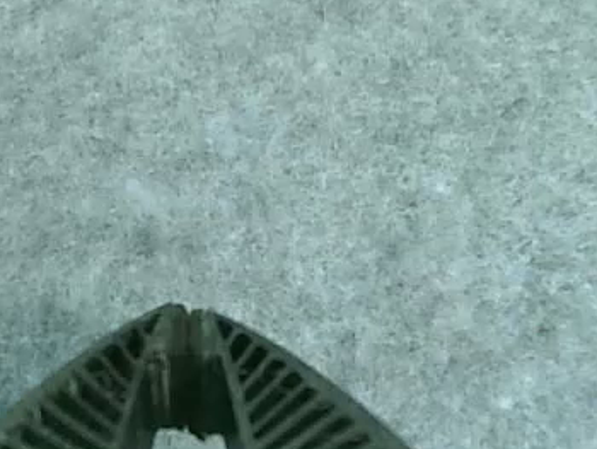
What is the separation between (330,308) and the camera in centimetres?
17.5

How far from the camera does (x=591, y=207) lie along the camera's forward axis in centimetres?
18.5

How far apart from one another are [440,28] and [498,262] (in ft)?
0.207

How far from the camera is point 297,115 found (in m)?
0.190

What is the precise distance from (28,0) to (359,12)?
0.088 metres

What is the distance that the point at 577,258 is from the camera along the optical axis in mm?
180

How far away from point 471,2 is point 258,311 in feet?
0.325

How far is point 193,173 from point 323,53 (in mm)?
46

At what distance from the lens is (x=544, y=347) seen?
0.570 ft

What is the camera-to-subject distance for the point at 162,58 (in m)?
0.193

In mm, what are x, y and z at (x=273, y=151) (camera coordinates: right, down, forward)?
(-6, -18, 186)

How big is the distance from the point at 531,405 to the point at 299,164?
73mm

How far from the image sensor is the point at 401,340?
0.569 ft

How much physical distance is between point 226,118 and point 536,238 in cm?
7.8

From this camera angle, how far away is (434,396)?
170 millimetres

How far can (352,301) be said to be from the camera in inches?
6.94

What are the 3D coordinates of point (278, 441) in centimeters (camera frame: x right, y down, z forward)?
(-0.3, 2.7, 9.8)

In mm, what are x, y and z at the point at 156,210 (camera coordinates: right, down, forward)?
(-34, -3, 181)
